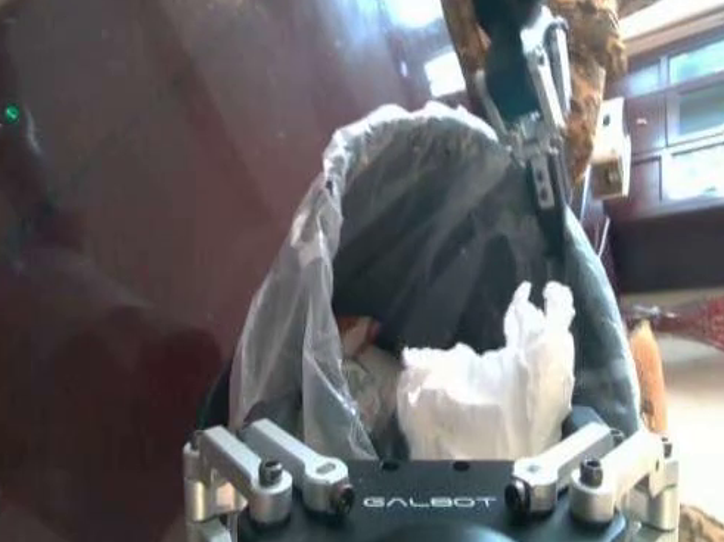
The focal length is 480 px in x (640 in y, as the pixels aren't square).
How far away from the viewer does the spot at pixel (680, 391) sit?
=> Roughly 2.27 m.
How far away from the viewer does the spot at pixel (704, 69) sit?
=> Roughly 3.04 m.
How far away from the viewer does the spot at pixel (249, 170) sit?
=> Roughly 0.58 m.
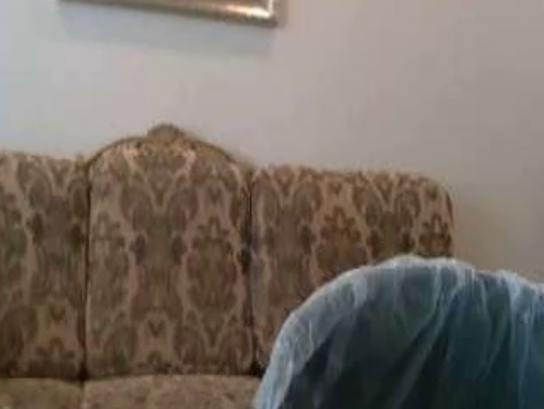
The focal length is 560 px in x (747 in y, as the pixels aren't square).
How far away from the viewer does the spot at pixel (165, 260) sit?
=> Roughly 1.77 m.
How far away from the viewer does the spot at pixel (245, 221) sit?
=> Roughly 1.89 m.
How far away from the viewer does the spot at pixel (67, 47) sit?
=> Roughly 1.99 m.
